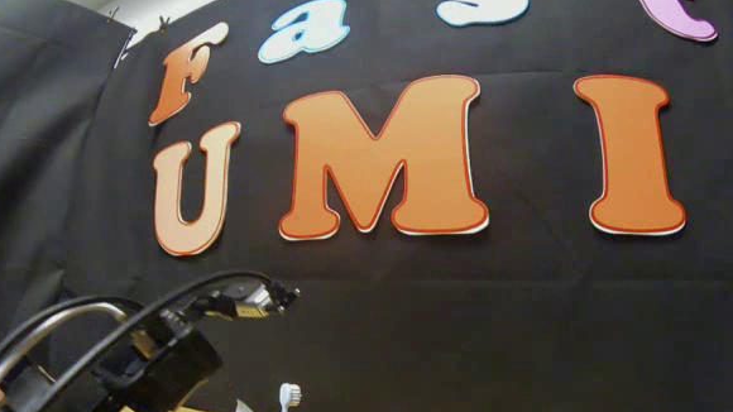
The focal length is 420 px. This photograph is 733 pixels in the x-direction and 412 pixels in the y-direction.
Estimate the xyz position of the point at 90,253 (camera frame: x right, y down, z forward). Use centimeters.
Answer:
(-72.7, 8.8, 88.4)

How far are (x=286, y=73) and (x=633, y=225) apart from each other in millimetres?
700

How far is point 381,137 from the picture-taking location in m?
0.656

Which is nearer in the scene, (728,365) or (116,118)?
(728,365)

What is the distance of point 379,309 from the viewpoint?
0.608 meters

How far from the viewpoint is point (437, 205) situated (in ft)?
1.958

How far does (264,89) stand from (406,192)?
42.0cm

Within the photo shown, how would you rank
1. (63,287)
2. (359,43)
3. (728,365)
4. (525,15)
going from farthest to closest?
(63,287) > (359,43) > (525,15) > (728,365)

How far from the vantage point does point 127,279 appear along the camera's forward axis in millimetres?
843

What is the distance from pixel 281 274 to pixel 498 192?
1.291 feet

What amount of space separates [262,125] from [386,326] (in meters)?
0.494

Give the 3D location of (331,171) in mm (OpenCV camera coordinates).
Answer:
(-58, -68, 681)

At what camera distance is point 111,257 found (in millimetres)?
865

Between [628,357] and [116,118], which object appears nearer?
[628,357]

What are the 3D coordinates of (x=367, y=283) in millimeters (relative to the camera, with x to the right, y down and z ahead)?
(1, 138, 625)

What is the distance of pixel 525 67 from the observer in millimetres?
597

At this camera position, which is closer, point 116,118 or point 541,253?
point 541,253

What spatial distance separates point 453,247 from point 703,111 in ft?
1.636

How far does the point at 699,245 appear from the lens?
17.23 inches

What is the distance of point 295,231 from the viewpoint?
690 mm

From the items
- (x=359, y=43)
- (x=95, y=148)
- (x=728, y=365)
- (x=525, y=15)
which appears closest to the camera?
(x=728, y=365)

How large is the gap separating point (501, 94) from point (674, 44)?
1.194 feet

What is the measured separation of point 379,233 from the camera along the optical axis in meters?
0.630
